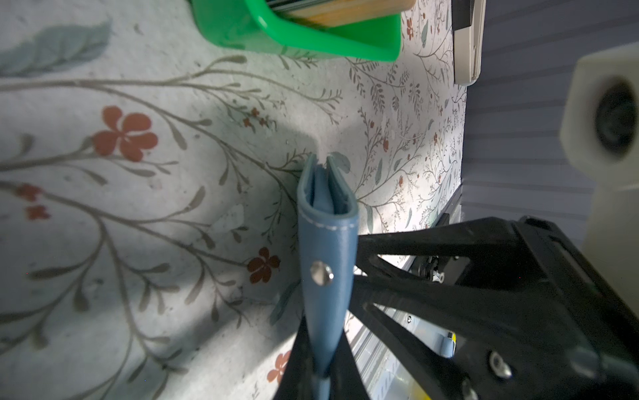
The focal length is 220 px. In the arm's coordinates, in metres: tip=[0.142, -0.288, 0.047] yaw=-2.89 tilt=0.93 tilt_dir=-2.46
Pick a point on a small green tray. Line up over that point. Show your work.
Small green tray: at (238, 24)
Where the gripper would land: (264, 299)
Error right in the image ≈ -0.027 m
Error up in the image ≈ 0.102 m
Image right, in the arm's axes = (cos(yaw), sin(yaw)) = (cos(-2.89), sin(-2.89)) = (-0.969, -0.249)
Image up, in the arm's axes = (-sin(yaw), cos(yaw)) = (0.249, -0.969)
Move = error right × image right + error up × image up = -0.027 × (-0.969, -0.249) + 0.102 × (0.249, -0.969) = (0.052, -0.092) m
Target = tip + move = (0.142, -0.288) + (0.052, -0.092) = (0.194, -0.380) m
Length of the move = √(0.052² + (-0.092)²) = 0.106 m
Lined up already (within 0.02 m)? 0.106 ≥ 0.02, so no
